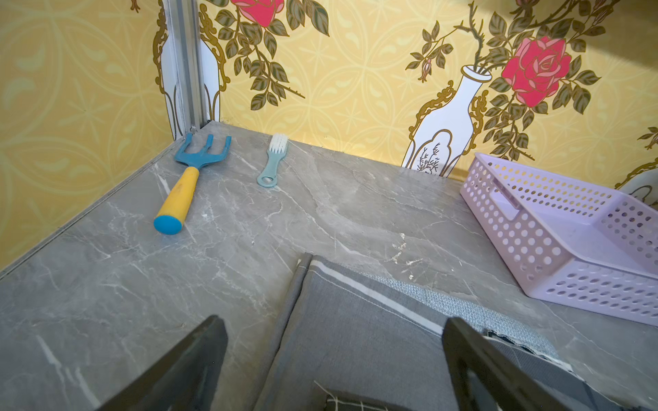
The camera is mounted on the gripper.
[request] The spot at (x=84, y=178) is less than 710 mm from camera, true? True or false?
[reply] true
[request] Please compute the straight-line distance between the spot at (x=263, y=112) and the spot at (x=267, y=19).
[reply] 155 mm
[request] How far does the spot at (x=582, y=24) lie from the point of view of this shot?
[reply] 406 mm
